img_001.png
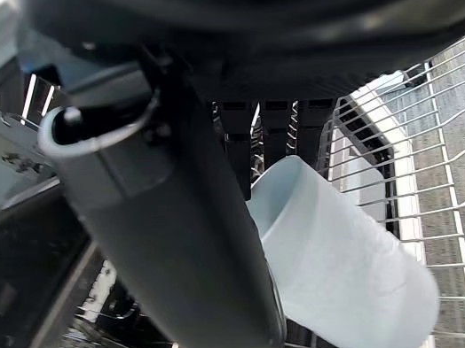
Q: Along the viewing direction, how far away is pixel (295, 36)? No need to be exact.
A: About 5 cm.
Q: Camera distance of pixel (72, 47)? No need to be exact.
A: About 5 cm.
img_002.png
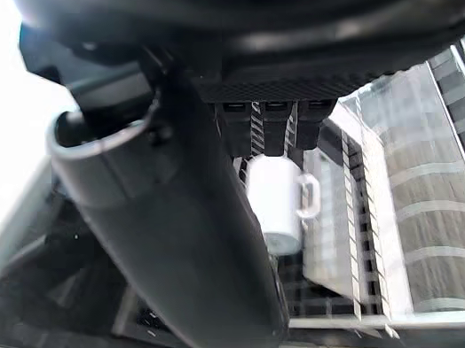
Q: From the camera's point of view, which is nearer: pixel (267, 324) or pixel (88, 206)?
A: Pixel (88, 206).
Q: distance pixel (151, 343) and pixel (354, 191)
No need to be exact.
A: About 52 cm.
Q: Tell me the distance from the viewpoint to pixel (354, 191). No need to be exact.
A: About 62 cm.
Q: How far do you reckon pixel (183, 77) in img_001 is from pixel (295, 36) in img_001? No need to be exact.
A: About 2 cm.
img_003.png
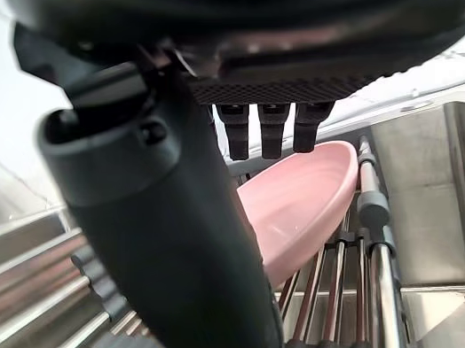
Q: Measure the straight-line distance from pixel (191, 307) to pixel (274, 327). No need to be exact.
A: About 3 cm.
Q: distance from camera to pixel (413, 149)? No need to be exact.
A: About 25 cm.
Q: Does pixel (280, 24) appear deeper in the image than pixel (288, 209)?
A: No.
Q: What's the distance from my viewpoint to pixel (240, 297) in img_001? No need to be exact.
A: About 7 cm.
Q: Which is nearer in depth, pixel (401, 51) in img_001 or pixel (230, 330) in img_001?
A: Pixel (401, 51) in img_001.
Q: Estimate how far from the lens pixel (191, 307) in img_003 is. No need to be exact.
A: About 6 cm.
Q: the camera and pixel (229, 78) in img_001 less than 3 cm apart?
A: No.
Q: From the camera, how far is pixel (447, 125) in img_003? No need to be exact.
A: About 22 cm.
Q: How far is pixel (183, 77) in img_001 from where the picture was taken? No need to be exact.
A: About 5 cm.
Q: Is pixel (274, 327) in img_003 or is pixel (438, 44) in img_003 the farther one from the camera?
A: Pixel (274, 327) in img_003.
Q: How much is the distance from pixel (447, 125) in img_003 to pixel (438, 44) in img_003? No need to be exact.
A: About 23 cm.
